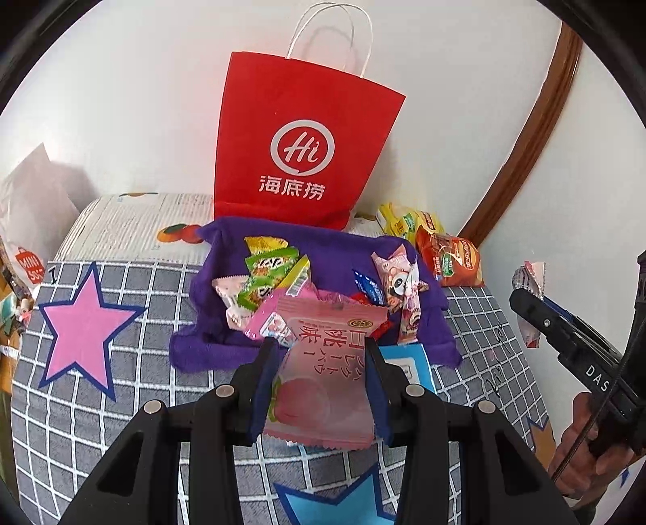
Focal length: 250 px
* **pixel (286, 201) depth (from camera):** 35.8 centimeters
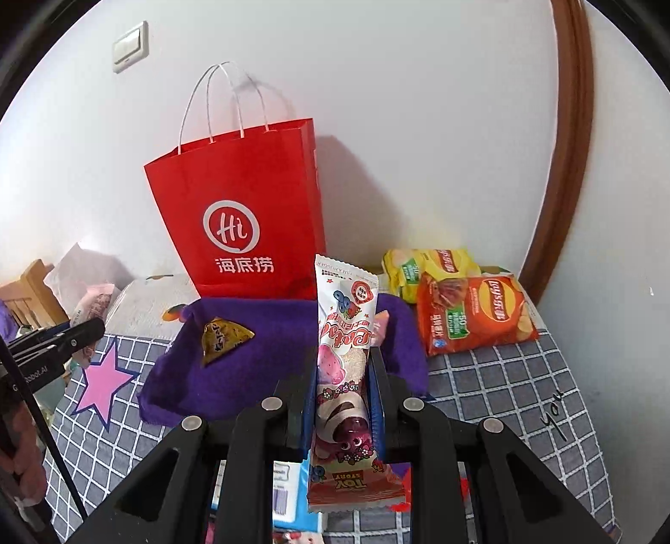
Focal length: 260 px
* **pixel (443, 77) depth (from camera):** 29.9 centimeters
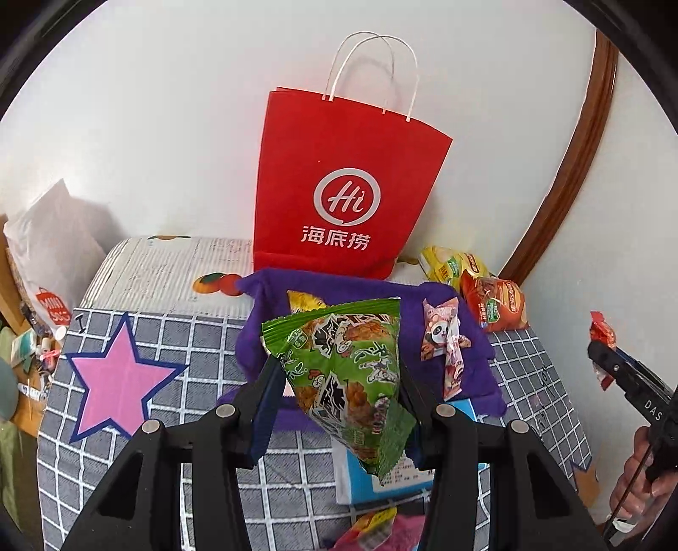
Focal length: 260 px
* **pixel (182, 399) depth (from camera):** 23.3 centimeters
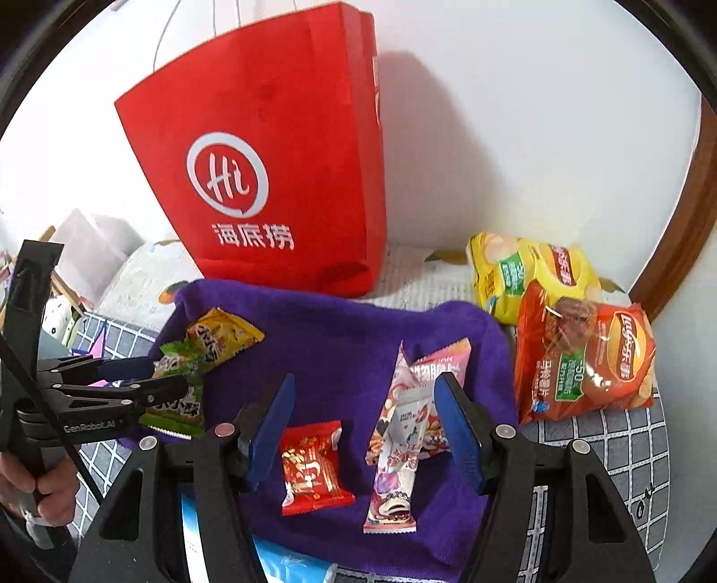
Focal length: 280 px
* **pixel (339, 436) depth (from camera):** 19.4 centimeters
